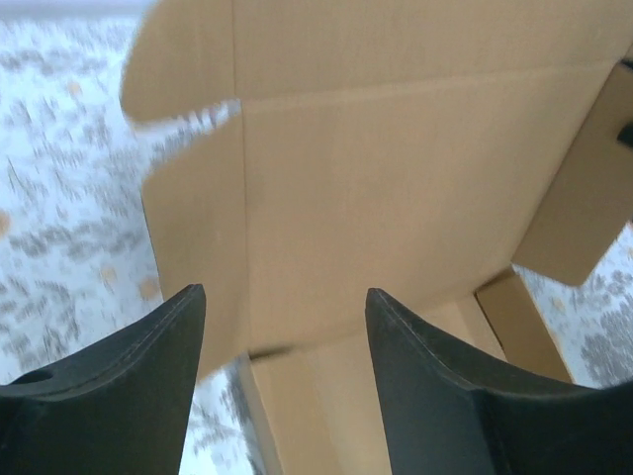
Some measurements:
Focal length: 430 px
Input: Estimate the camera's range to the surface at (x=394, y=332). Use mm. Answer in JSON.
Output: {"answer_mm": 112}
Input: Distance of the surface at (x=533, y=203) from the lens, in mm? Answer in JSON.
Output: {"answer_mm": 338}
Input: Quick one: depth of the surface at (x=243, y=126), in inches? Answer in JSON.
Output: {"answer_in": 6.9}
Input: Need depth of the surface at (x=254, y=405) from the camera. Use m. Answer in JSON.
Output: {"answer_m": 0.325}
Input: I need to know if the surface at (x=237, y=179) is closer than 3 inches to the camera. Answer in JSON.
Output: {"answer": false}
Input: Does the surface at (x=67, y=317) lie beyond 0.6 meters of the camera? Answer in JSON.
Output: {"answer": false}
